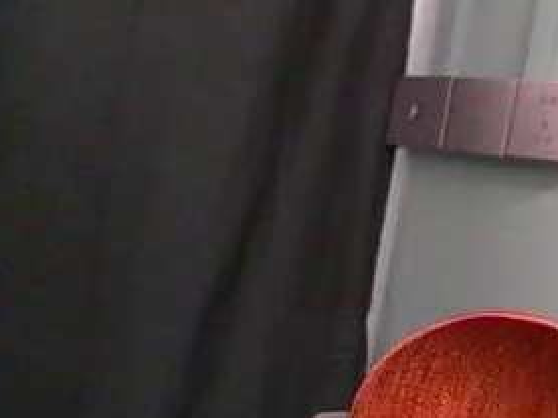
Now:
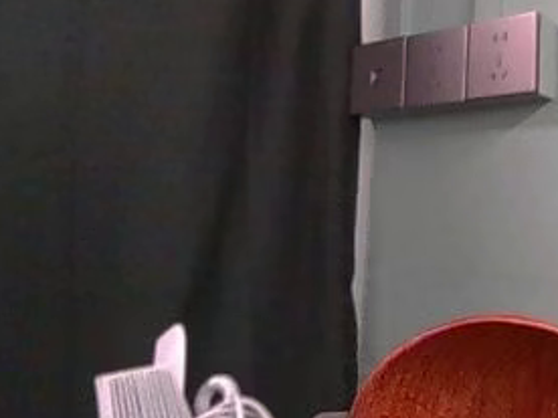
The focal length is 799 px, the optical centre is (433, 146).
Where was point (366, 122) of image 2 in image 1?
[402, 153]
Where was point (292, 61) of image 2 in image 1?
[335, 85]
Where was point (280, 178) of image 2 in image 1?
[309, 202]
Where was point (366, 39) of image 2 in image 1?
[412, 71]
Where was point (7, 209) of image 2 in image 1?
[39, 212]
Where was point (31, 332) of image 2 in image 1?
[51, 333]
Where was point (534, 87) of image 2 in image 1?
out of view
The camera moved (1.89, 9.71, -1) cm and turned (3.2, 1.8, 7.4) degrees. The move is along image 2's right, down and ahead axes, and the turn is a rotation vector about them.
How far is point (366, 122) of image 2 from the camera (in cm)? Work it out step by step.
Same point in image 1: (402, 153)
Lens distortion: small
With the camera's turn undone = (402, 153) rotated by (-3.2, -1.8, -7.4) degrees = (381, 203)
Parallax in y = 203 - 122 = 81 px
Pixels from centre = 203 - 146 = 57 px
Depth = (focal length · move down - pixels from centre · move ahead) / parallax = (799 · 9.71 - 57 · (-1)) / 81 = (7758.29 - (-57)) / 81 = 7815.29 / 81 = 96.5 cm
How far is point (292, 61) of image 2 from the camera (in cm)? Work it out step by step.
Same point in image 1: (335, 85)
Lens distortion: small
With the camera's turn undone = (335, 85) rotated by (-3.2, -1.8, -7.4) degrees = (306, 144)
Parallax in y = 144 - 61 = 83 px
Pixels from centre = 144 - 146 = -2 px
Depth = (focal length · move down - pixels from centre · move ahead) / parallax = (799 · 9.71 - (-2) · (-1)) / 83 = (7758.29 - 2) / 83 = 7756.29 / 83 = 93.4 cm
